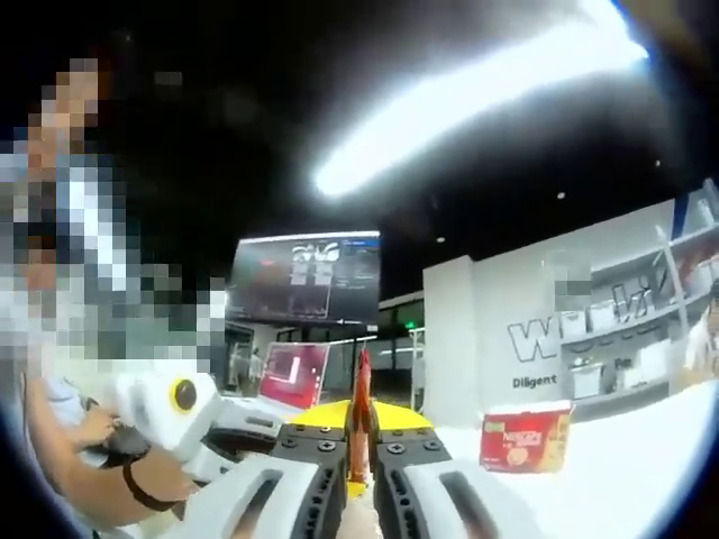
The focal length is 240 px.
How far back from the lens is the point at x=524, y=428 in meters?
0.40 meters

How far into the scene is the point at x=302, y=349, counting from the camera in meters?
0.78 meters

Estimate the camera's range to the point at x=421, y=367. In meters, please.
2.58 meters

How far off is the point at x=381, y=125 from the point at x=302, y=349 in meters?
1.47 meters

What is the depth value of the point at x=381, y=125 in meters?
1.32 meters

Looking at this photo, what's the depth of the point at x=490, y=257 in meters?
2.77 meters

